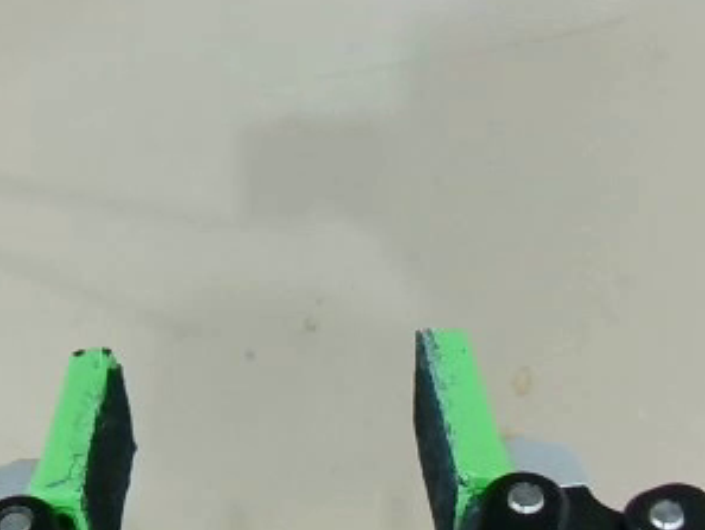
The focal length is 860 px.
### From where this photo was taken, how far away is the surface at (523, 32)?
About 26.4 cm.

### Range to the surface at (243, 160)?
About 28.7 cm.

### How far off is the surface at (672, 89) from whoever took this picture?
About 26.5 cm.

